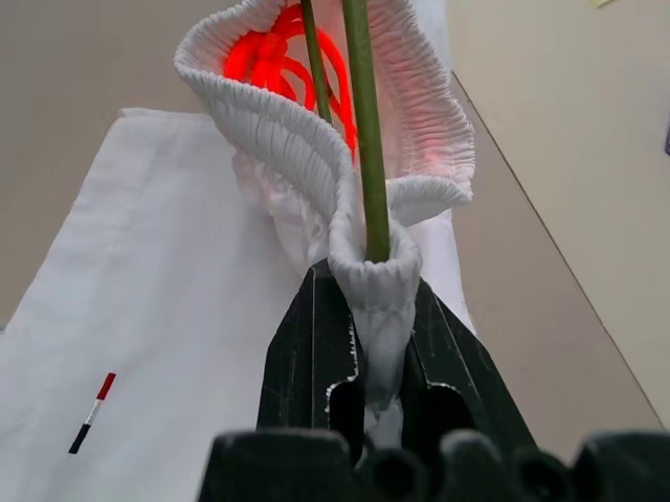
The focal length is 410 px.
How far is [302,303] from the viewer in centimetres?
7.0

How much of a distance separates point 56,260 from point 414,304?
0.671 feet

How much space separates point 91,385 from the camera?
0.193 meters

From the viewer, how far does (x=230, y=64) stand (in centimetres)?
12.8

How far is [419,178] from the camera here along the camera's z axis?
10.3 cm

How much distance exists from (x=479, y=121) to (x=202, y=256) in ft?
0.770

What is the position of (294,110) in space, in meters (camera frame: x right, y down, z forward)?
(-0.008, -0.031, 0.094)

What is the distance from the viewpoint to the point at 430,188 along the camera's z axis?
0.359ft

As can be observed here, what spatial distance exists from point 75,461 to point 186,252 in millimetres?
107

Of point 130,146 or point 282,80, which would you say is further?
point 130,146

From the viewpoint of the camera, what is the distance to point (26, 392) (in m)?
0.186

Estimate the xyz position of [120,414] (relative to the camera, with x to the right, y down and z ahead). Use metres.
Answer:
(-0.097, 0.077, 0.192)

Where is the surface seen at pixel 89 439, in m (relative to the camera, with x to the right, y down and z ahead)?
(-0.108, 0.086, 0.185)

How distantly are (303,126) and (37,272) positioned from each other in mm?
183

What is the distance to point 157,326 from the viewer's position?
20.8 centimetres

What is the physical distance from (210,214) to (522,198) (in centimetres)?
22.5

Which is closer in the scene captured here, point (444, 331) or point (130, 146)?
point (444, 331)

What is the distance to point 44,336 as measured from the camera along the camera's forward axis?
192mm

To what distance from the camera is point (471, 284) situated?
270mm

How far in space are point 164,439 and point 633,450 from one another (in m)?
0.195

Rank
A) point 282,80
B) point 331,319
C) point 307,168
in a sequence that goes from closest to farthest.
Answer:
1. point 331,319
2. point 307,168
3. point 282,80

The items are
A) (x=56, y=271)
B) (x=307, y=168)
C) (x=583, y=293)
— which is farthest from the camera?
(x=583, y=293)
